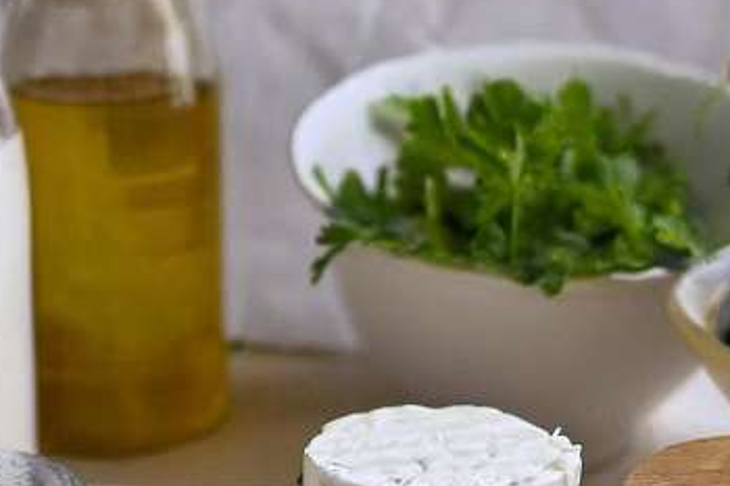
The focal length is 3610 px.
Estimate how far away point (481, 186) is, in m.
1.038
